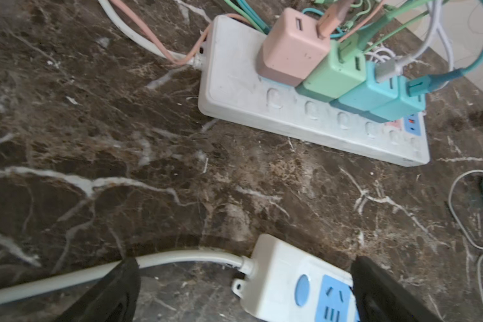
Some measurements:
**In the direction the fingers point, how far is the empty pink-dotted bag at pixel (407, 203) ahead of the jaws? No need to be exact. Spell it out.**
Not visible.

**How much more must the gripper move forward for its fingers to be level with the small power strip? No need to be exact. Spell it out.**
Thirty-six millimetres.

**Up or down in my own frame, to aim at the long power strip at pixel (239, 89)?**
Up.

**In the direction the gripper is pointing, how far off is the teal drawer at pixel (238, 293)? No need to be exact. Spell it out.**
Not in view.

